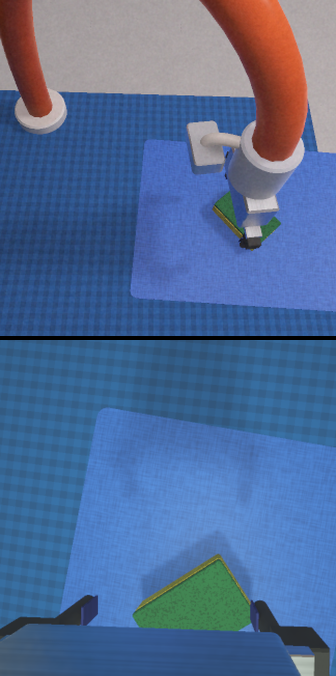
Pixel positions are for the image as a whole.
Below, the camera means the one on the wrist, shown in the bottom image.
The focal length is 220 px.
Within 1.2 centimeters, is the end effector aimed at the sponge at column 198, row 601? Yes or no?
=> No.
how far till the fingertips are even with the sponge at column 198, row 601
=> Around 0.053 meters.
